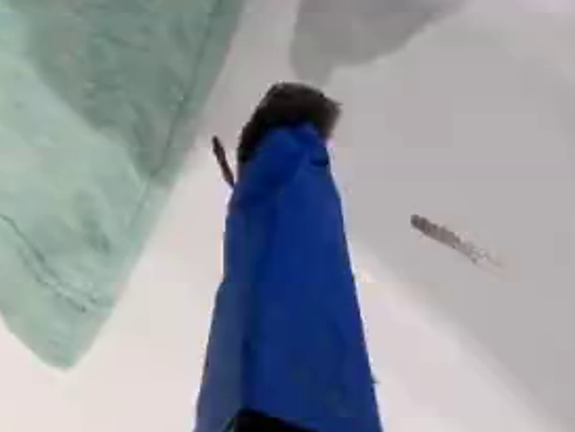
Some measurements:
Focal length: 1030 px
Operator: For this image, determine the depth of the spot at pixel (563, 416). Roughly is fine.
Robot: Approx. 194 mm.
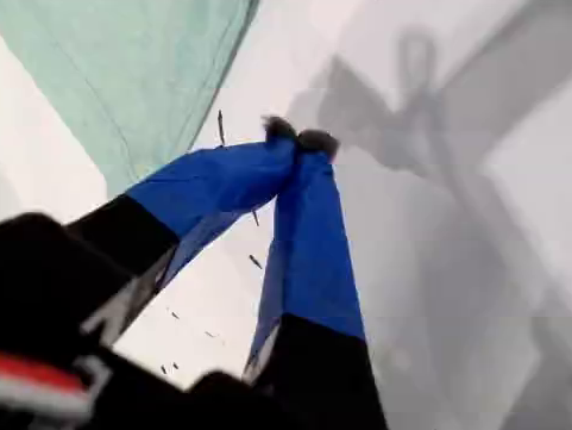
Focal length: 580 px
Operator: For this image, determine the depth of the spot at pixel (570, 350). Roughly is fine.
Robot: Approx. 152 mm.
